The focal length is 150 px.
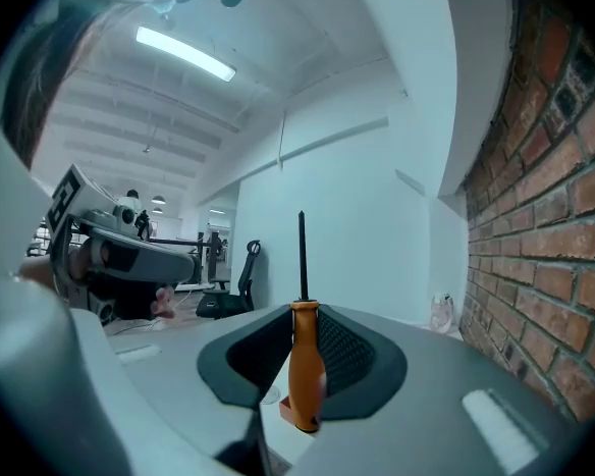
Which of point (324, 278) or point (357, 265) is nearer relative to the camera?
point (357, 265)

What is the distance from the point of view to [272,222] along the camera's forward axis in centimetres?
173.6

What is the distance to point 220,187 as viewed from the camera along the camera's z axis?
2897mm

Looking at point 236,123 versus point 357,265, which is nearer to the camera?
point 357,265

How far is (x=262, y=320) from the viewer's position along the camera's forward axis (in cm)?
8.8

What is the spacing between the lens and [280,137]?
68.47 inches

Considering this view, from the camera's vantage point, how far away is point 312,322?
0.342 ft

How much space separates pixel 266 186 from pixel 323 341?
199.7 centimetres

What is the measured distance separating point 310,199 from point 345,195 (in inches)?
14.19

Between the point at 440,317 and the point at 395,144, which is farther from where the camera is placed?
the point at 395,144

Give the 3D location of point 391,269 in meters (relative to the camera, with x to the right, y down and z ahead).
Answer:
(0.605, 0.211, 0.879)

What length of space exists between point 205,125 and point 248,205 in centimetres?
253.6

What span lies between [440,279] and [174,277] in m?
0.966

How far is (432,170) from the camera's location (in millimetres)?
627

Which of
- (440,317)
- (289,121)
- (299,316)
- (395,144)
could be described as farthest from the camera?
(289,121)

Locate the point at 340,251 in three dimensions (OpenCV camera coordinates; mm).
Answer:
(332, 104, 1145)

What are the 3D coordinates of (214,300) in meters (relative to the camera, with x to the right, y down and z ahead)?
(-0.924, 0.694, 1.548)

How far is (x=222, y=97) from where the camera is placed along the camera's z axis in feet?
6.346

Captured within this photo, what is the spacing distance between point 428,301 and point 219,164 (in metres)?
4.148

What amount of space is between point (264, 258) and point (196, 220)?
12.144 ft

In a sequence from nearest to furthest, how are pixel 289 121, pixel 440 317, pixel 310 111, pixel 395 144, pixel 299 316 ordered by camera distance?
pixel 299 316, pixel 440 317, pixel 395 144, pixel 310 111, pixel 289 121

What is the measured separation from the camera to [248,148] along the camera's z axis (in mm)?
2311

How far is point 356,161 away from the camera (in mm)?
1105
